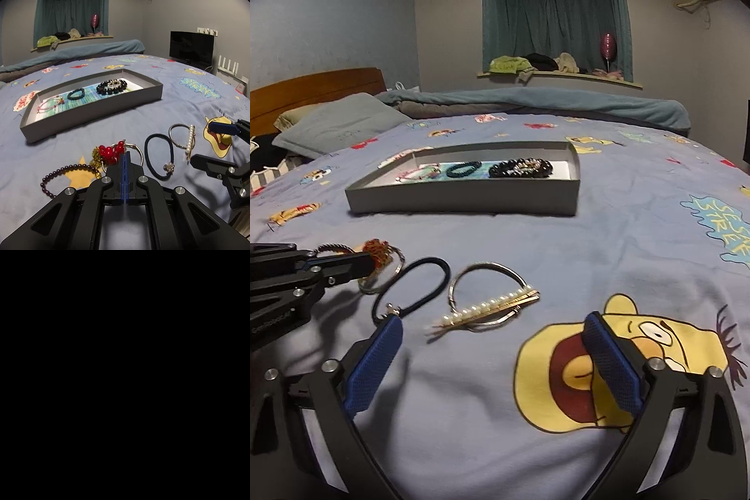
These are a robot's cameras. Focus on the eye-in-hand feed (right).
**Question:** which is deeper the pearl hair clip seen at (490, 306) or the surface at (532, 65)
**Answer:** The surface at (532, 65)

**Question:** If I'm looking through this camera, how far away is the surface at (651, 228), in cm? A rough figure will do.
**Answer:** 19 centimeters

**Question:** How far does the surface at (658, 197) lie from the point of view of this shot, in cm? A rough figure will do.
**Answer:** 24 centimeters

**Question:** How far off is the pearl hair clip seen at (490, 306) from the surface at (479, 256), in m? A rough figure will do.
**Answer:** 0.05 meters

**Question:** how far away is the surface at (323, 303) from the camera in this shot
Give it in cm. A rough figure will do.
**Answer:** 15 centimeters

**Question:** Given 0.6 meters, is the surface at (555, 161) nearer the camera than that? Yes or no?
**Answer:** Yes

